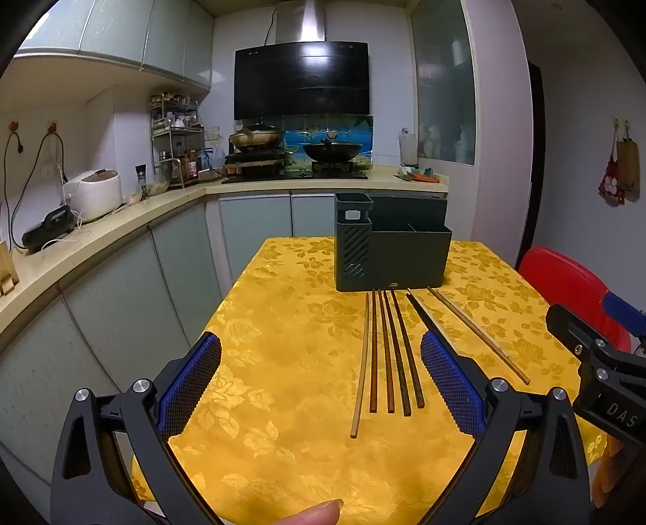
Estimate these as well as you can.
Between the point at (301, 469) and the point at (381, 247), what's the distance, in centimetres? About 34.0 centimetres, straight-line.
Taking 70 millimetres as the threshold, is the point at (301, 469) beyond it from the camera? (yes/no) yes
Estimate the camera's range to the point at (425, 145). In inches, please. It's about 51.2 inches away.
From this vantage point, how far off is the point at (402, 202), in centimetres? Close to 41.1 centimetres.
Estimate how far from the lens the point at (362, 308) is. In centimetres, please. Maybe 39.6 centimetres.
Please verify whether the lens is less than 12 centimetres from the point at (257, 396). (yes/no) no
